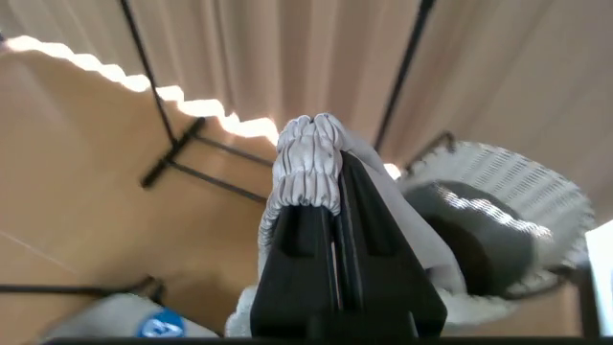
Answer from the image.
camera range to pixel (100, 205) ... 1083 millimeters
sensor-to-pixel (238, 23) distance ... 977 millimeters
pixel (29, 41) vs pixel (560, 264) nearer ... Pixel (560, 264)
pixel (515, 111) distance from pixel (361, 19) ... 548 millimeters
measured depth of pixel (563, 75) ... 824 millimeters
